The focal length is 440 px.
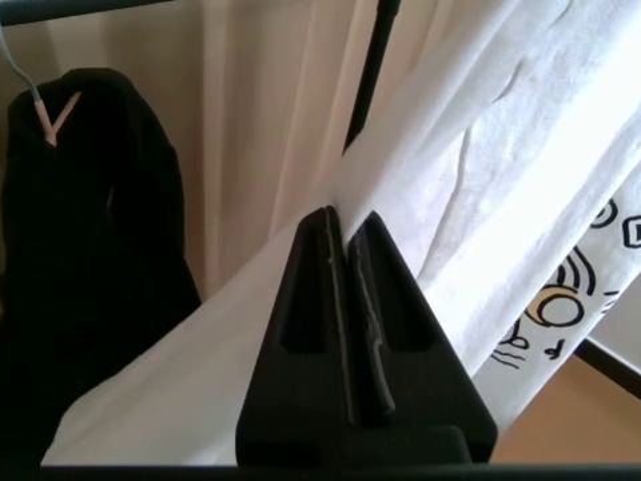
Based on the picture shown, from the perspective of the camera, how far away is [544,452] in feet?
4.127

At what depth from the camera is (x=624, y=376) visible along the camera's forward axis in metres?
1.397

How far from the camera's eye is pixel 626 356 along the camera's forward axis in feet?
4.542

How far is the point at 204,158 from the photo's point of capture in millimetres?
800

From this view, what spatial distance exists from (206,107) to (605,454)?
4.687 feet

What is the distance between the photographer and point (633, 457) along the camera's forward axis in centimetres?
125.7

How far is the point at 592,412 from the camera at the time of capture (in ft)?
4.463

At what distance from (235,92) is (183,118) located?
105 mm

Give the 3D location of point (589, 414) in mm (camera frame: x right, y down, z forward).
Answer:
(839, 545, 1356)

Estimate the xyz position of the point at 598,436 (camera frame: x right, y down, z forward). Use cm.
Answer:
(83.2, 58.6, 129.9)

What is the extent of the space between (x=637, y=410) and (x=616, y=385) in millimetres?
92

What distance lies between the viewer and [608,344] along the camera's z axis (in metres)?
1.419

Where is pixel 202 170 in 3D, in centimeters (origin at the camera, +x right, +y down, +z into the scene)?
(-22.4, -13.2, 81.3)

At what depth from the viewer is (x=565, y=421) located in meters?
1.334

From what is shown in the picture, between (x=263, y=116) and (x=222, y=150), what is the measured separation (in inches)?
4.09

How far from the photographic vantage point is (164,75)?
64.6 centimetres
